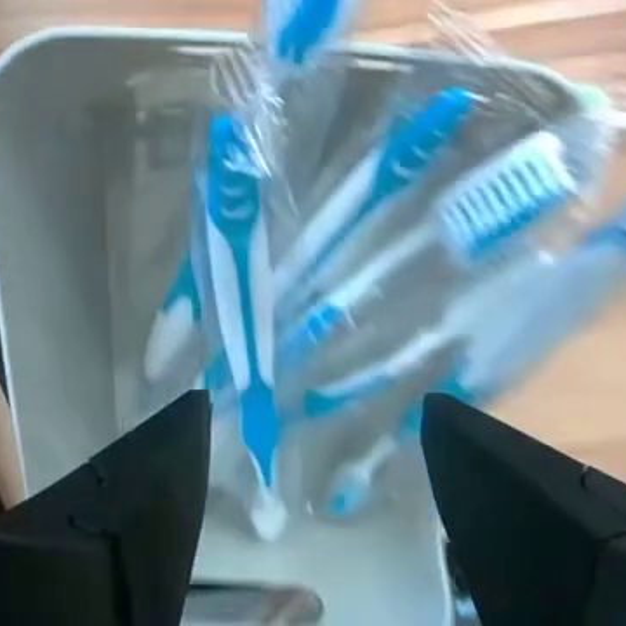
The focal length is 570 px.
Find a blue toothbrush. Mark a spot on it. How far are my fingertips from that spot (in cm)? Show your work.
Where the fingertips would meet: pixel (316, 416), depth ≈ 11.0 cm
Blue toothbrush: pixel (235, 233), depth ≈ 13.0 cm
Forward = object depth − fingertip depth = 13.0 − 11.0 = 2.0 cm
Right of the fingertips ≈ -1.7 cm
Down from the fingertips ≈ -3.8 cm
Total distance = √(forward² + right² + down²) = √(2.0² + (-1.7)² + (-3.8)²) = 4.6 cm
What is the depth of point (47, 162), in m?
0.153
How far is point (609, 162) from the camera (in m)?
0.197
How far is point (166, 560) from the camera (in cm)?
7.3
